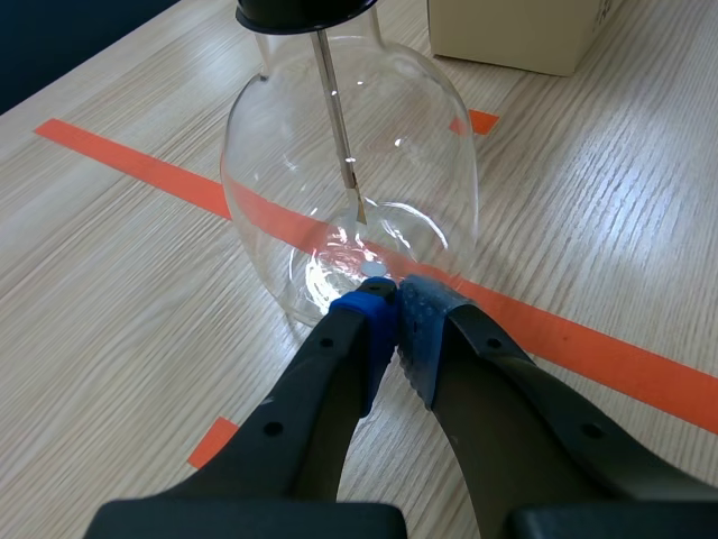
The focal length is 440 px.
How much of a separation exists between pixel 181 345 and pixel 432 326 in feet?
0.445

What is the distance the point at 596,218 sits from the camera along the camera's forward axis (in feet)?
0.651

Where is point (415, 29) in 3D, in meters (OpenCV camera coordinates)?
(0.040, -0.189, 0.332)

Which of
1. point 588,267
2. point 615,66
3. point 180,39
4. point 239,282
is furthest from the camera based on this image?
point 180,39

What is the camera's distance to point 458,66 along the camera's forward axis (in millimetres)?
292

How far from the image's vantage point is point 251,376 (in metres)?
0.183

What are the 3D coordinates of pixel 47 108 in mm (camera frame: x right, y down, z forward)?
(-266, -144, 369)

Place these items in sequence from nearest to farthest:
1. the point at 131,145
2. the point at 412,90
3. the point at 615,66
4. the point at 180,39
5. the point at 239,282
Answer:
the point at 412,90 < the point at 239,282 < the point at 615,66 < the point at 131,145 < the point at 180,39

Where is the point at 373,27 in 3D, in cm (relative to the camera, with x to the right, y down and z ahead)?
(0.3, -6.7, 11.7)

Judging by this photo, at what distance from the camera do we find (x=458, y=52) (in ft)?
0.954

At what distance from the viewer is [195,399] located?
0.594 feet

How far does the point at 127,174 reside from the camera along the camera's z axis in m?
0.288

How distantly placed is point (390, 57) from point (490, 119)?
5.80 inches

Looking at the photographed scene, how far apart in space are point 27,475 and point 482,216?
0.733ft

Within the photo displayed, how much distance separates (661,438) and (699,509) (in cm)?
11.6

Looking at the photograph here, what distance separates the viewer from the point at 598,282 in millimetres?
179

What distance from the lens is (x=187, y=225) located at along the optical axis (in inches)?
9.71

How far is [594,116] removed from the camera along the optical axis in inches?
9.43

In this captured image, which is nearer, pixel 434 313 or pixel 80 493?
pixel 434 313

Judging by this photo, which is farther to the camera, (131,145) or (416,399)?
(131,145)

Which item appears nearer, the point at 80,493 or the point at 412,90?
the point at 412,90

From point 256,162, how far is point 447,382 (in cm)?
8.6

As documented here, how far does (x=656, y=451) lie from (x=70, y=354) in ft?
0.798
